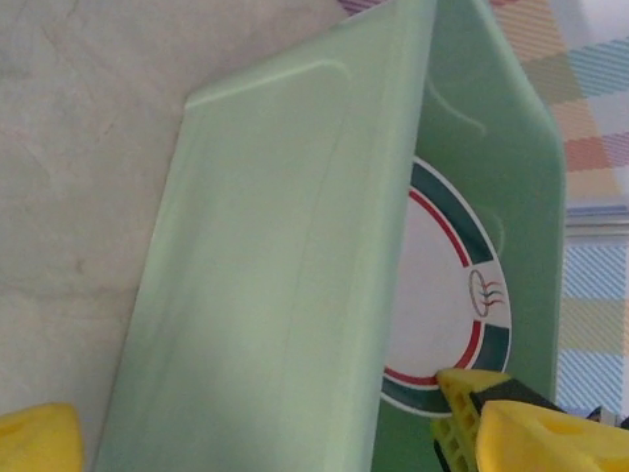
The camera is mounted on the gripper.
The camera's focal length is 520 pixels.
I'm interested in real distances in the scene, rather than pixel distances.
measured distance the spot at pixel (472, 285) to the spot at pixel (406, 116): 19.2 centimetres
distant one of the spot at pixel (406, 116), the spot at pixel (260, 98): the spot at pixel (260, 98)
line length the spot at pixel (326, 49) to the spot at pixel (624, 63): 43.0 centimetres
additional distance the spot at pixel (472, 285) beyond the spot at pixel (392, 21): 13.7 centimetres
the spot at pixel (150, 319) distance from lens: 30.5 centimetres
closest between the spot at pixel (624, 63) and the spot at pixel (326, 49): the spot at pixel (326, 49)
